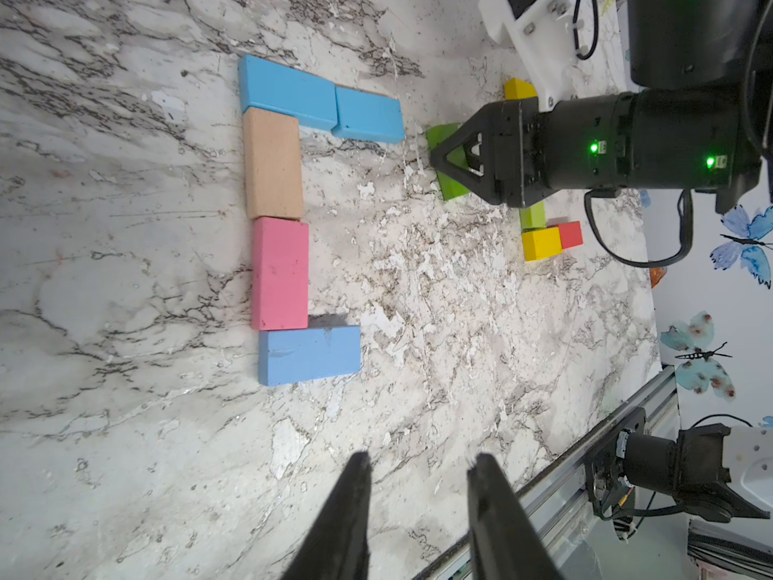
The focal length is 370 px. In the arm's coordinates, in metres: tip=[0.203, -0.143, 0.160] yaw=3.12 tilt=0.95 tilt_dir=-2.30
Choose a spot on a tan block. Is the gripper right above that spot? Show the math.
Tan block: pixel (273, 189)
Spot straight below the gripper: (237, 397)
Gap right in the picture ~ 0.005 m
Gap up in the picture ~ 0.112 m
Picture right, in the arm's axes = (cos(yaw), sin(yaw)) = (cos(3.12), sin(3.12)) = (-1.000, 0.022)
Picture up, in the arm's axes = (-sin(yaw), cos(yaw)) = (-0.022, -1.000)
Move = gap right * picture right + gap up * picture up = 0.005 * (-1.000, 0.022) + 0.112 * (-0.022, -1.000) = (-0.007, -0.112) m
Goal = tip + move = (0.203, -0.143) + (-0.007, -0.112) = (0.196, -0.255) m
Length of the move = sqrt((-0.007)**2 + (-0.112)**2) = 0.112 m
Lined up (within 0.02 m)? 0.112 >= 0.02, so no
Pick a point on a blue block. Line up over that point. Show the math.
Blue block: pixel (280, 88)
Spot straight below the gripper: (237, 397)
Gap right in the picture ~ 0.004 m
Gap up in the picture ~ 0.172 m
Picture right, in the arm's axes = (cos(yaw), sin(yaw)) = (cos(3.12), sin(3.12)) = (-1.000, 0.022)
Picture up, in the arm's axes = (-sin(yaw), cos(yaw)) = (-0.022, -1.000)
Move = gap right * picture right + gap up * picture up = 0.004 * (-1.000, 0.022) + 0.172 * (-0.022, -1.000) = (-0.008, -0.172) m
Goal = tip + move = (0.203, -0.143) + (-0.008, -0.172) = (0.195, -0.315) m
Length of the move = sqrt((-0.008)**2 + (-0.172)**2) = 0.172 m
Lined up to begin with (within 0.02 m)? 0.172 >= 0.02, so no
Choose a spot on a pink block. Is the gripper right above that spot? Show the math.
Pink block: pixel (280, 236)
Spot straight below the gripper: (237, 397)
Gap right in the picture ~ 0.010 m
Gap up in the picture ~ 0.085 m
Picture right, in the arm's axes = (cos(yaw), sin(yaw)) = (cos(3.12), sin(3.12)) = (-1.000, 0.022)
Picture up, in the arm's axes = (-sin(yaw), cos(yaw)) = (-0.022, -1.000)
Move = gap right * picture right + gap up * picture up = 0.010 * (-1.000, 0.022) + 0.085 * (-0.022, -1.000) = (-0.012, -0.085) m
Goal = tip + move = (0.203, -0.143) + (-0.012, -0.085) = (0.191, -0.228) m
Length of the move = sqrt((-0.012)**2 + (-0.085)**2) = 0.086 m
Lined up (within 0.02 m)? 0.086 >= 0.02, so no
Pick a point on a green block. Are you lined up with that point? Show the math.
Green block: pixel (458, 159)
Spot straight below the gripper: (237, 397)
Gap right in the picture ~ 0.146 m
Gap up in the picture ~ 0.166 m
Picture right, in the arm's axes = (cos(yaw), sin(yaw)) = (cos(3.12), sin(3.12)) = (-1.000, 0.022)
Picture up, in the arm's axes = (-sin(yaw), cos(yaw)) = (-0.022, -1.000)
Move = gap right * picture right + gap up * picture up = 0.146 * (-1.000, 0.022) + 0.166 * (-0.022, -1.000) = (-0.150, -0.163) m
Goal = tip + move = (0.203, -0.143) + (-0.150, -0.163) = (0.053, -0.306) m
Length of the move = sqrt((-0.150)**2 + (-0.163)**2) = 0.222 m
Lined up (within 0.02 m)? 0.222 >= 0.02, so no
